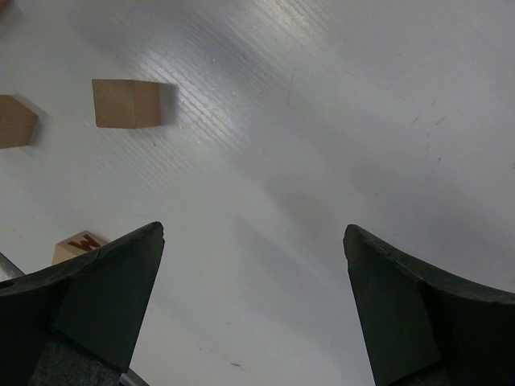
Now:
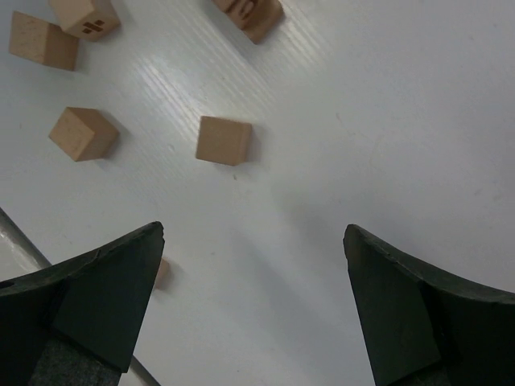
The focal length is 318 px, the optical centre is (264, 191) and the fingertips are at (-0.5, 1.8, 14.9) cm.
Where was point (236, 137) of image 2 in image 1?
[130, 96]
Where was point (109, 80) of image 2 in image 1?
[15, 63]
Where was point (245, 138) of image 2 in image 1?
[143, 97]
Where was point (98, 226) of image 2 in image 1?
[41, 216]
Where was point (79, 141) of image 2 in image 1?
out of view
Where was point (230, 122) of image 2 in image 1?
[120, 81]
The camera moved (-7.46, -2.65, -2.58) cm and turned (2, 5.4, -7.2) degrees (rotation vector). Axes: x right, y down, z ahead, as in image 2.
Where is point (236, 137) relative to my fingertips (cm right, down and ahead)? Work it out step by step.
In image 1: (130, 96)
Lens distortion: small
Without the rotation = (130, 96) rotated by (-2, -5.4, 7.2) degrees = (108, 86)
Disparity in x = 108 - 236 = -128 px
Pixels from centre = 108 - 264 = -156 px
Depth = (focal length * move right - pixels from centre * move ahead) / disparity = (318 * (-7.46) - (-156) * (-2.58)) / (-128) = (-2372.28 - 402.48) / (-128) = -2774.76 / (-128) = 21.7 cm
Right of the camera = (x - centre x) * depth / focal length = (236 - 264) * 21.7 / 318 = -1.9 cm
Down from the camera = (y - centre y) * depth / focal length = (137 - 191) * 21.7 / 318 = -3.7 cm
From the fingertips = (right, down, depth) - fingertips = (-1.9, -3.7, 21.7) - (-0.5, 1.8, 14.9) = (-1.4, -5.5, 6.8) cm
Between the fingers? no
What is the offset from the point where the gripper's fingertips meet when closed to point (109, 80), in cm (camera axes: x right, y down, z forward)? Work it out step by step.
In image 1: (15, 63)
Lens distortion: small
Without the rotation = (15, 63) rotated by (-2, -5.4, 7.2) degrees = (-13, 32)
Disparity in x = -13 - 109 = -122 px
Pixels from centre = -13 - 264 = -277 px
Depth = (focal length * move right - pixels from centre * move ahead) / disparity = (318 * (-7.46) - (-277) * (-2.58)) / (-122) = (-2372.28 - 714.66) / (-122) = -3086.94 / (-122) = 25.3 cm
Right of the camera ≈ -12.4 cm
Down from the camera ≈ -8.9 cm
From the fingertips = (right, down, depth) - fingertips = (-12.4, -8.9, 25.3) - (-0.5, 1.8, 14.9) = (-11.9, -10.7, 10.4) cm
Between the fingers? no
